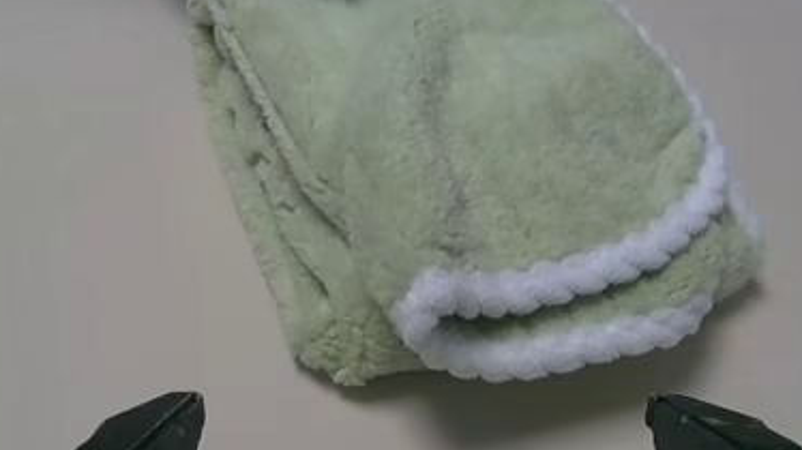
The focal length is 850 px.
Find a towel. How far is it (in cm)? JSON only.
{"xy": [464, 159], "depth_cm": 20.6}
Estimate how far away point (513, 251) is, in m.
0.20
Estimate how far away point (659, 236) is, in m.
0.20
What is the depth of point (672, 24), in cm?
33.1
